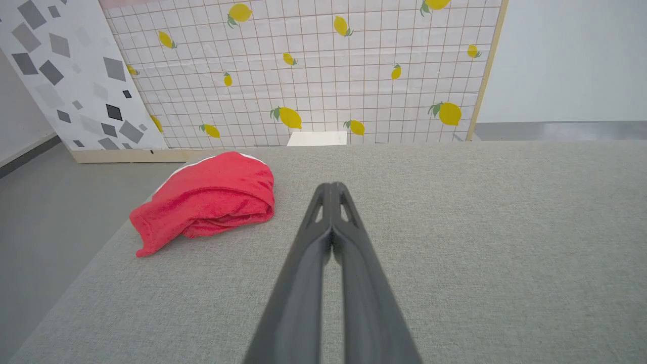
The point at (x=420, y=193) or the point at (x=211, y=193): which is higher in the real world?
the point at (x=211, y=193)
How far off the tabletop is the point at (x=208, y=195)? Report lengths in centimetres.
approx. 5 centimeters
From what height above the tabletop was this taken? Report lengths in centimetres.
approx. 22 centimeters
